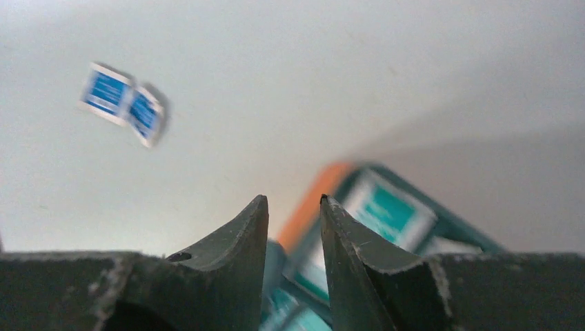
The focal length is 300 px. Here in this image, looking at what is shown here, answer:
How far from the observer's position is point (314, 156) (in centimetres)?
32.3

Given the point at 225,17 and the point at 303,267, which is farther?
the point at 225,17

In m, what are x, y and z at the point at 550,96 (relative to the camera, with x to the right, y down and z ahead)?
(0.285, -0.079, 0.328)

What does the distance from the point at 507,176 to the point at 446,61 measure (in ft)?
0.478

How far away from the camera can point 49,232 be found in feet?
1.045

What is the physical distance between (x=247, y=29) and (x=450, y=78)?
0.744ft

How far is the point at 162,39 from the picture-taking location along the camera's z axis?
0.311 meters

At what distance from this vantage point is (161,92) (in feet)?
1.030

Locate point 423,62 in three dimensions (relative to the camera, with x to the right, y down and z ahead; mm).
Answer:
(140, -113, 321)

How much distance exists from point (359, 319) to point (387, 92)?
11.61 inches

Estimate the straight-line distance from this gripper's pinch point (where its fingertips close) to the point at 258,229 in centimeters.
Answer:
4.6

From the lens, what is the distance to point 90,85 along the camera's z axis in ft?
1.017

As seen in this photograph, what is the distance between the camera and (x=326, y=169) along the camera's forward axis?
0.323 m

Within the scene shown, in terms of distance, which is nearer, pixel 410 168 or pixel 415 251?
pixel 415 251

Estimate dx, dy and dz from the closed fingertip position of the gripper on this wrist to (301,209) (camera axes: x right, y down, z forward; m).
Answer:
(0.008, 0.029, 0.175)

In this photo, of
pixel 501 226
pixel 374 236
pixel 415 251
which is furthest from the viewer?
pixel 501 226

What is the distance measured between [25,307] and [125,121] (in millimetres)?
326

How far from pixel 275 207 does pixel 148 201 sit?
138 millimetres

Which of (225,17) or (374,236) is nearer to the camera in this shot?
(374,236)

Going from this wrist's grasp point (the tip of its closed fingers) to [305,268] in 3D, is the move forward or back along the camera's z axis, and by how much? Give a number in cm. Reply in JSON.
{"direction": "forward", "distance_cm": 6.4}

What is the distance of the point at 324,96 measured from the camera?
1.048ft

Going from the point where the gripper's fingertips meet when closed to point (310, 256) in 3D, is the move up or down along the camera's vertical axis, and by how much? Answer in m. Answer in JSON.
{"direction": "down", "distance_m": 0.048}

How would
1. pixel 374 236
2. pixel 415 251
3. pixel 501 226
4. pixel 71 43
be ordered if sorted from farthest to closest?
1. pixel 501 226
2. pixel 71 43
3. pixel 415 251
4. pixel 374 236

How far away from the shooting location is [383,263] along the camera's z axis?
0.068 metres

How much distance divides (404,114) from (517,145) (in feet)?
0.442

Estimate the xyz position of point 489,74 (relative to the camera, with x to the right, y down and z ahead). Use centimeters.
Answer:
(21.5, -10.1, 32.4)

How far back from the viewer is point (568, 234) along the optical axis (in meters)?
0.338
